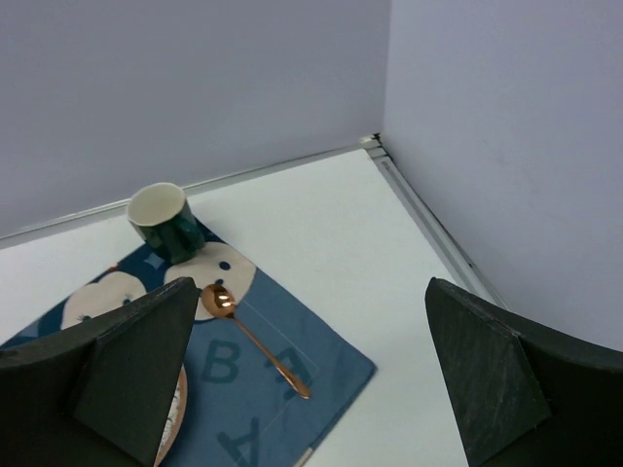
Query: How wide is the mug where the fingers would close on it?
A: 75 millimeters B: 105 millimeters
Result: A
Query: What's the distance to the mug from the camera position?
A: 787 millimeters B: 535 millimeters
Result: B
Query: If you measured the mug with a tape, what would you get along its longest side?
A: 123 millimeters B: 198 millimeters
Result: A
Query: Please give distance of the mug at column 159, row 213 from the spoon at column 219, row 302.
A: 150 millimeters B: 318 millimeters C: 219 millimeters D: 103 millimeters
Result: A
